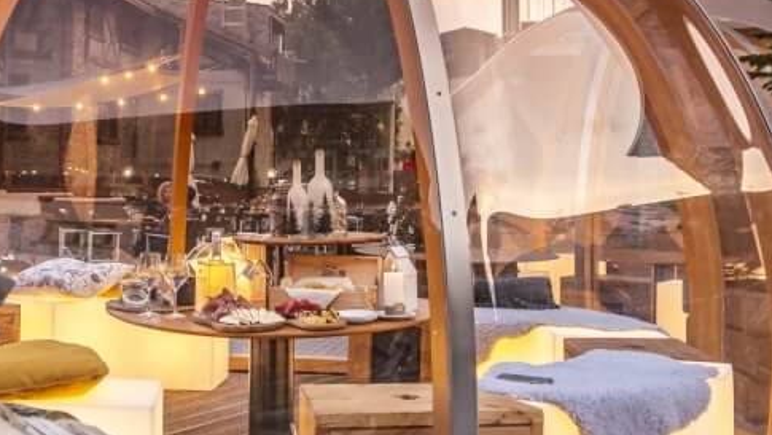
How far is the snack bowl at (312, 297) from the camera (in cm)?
456.6
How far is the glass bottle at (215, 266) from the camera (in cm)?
500.0
